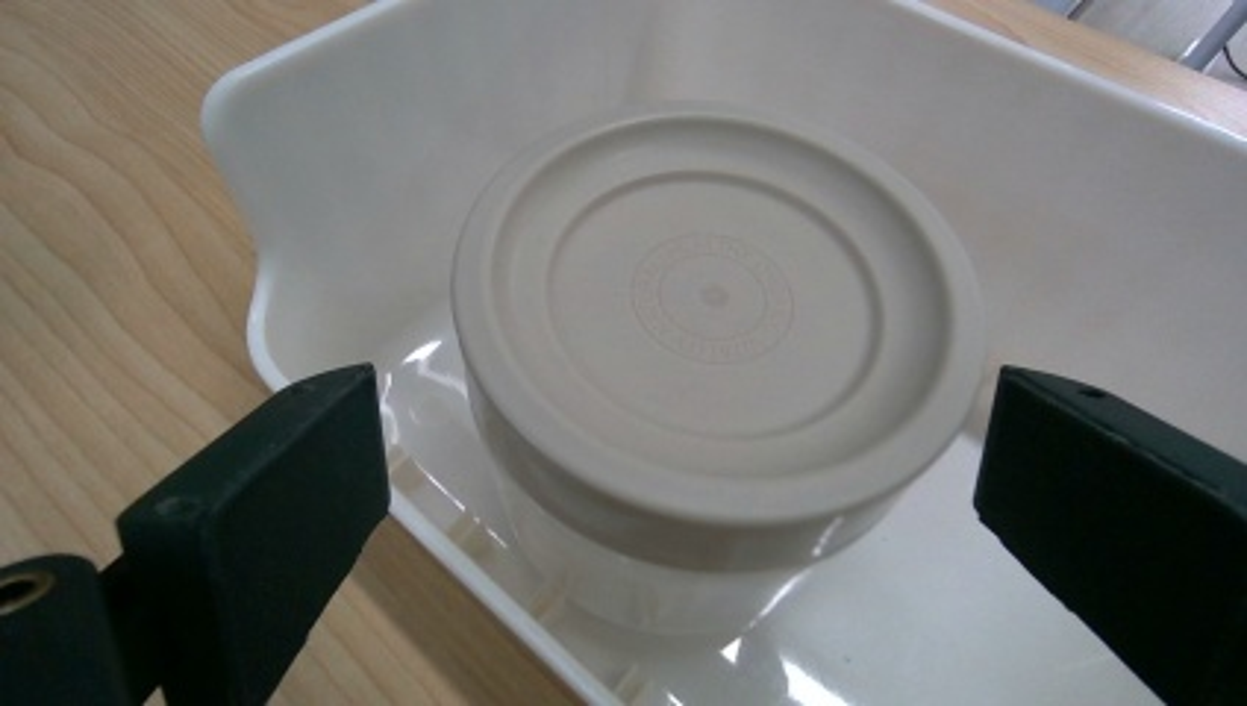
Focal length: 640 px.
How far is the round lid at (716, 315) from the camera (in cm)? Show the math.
Physical size ≈ 7.6 cm
Opposite edges: (456, 258), (978, 374)
Apparent size = √((978 - 456)² + (374 - 258)²) = 535 px
Depth = focal length · physical size / apparent size = 640 · 7.6 / 535 = 9.1 cm
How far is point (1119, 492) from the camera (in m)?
0.070
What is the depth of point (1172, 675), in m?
0.066
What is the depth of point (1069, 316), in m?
0.152
